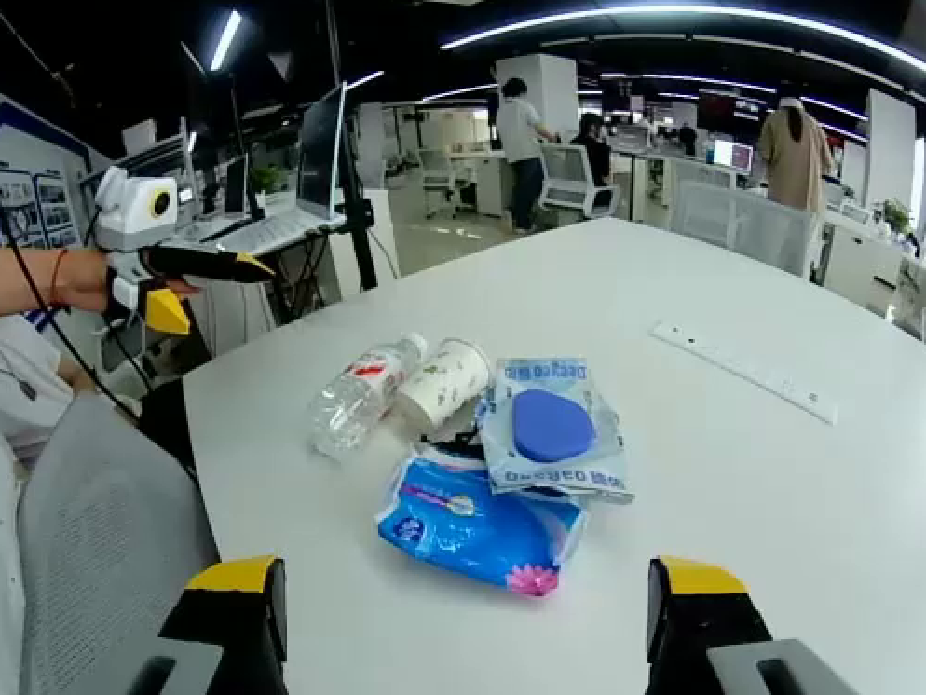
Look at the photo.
After spinning the image half a turn, is the white power strip on the left-hand side?
=> yes
If the white power strip shifted slightly right in the frame, would the horizontal distance between the white power strip and the blue pouch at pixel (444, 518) shrink?
=> no
In standard pixel coordinates, does the bottle at pixel (345, 412) have a smaller x-coordinate than the blue disc?
=> yes
Suppose the bottle at pixel (345, 412) gets packed so it sits right over the blue disc. In the photo, does the bottle at pixel (345, 412) move right or left?
=> right
